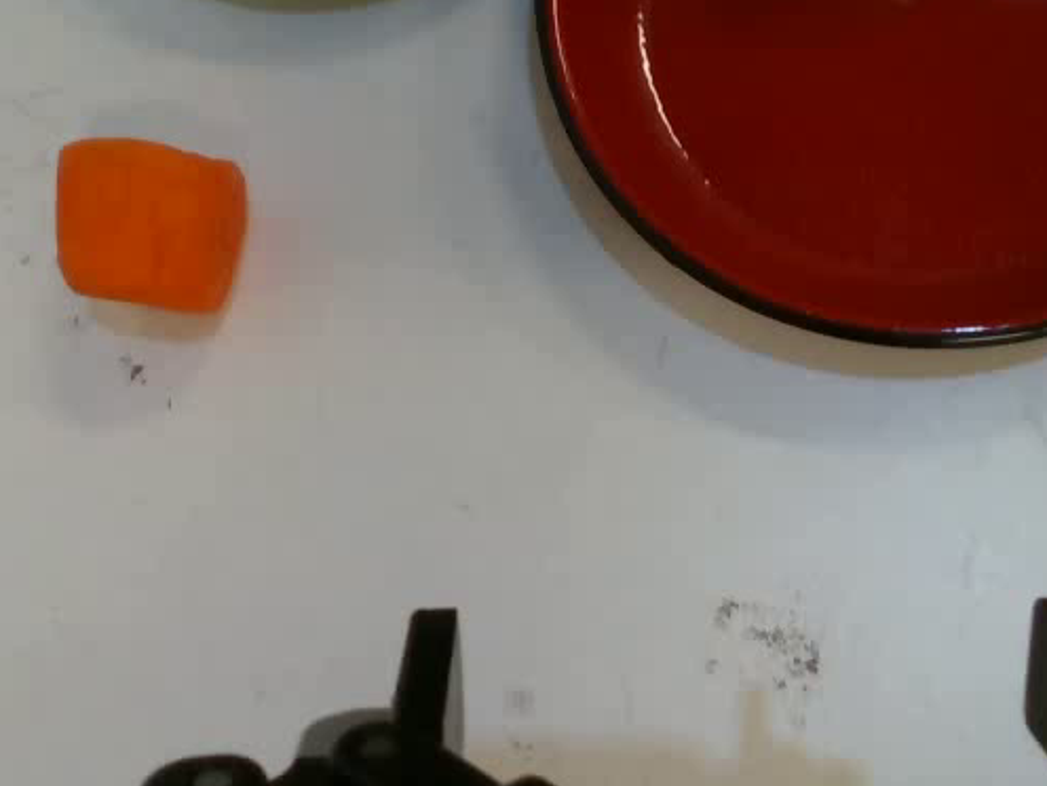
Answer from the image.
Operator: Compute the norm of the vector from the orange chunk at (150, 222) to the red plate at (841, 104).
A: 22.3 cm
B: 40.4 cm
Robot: A
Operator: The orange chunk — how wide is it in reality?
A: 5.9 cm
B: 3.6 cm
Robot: A
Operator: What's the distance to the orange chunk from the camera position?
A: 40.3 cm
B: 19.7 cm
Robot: A
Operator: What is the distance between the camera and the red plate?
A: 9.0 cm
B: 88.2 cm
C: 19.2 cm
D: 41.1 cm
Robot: D
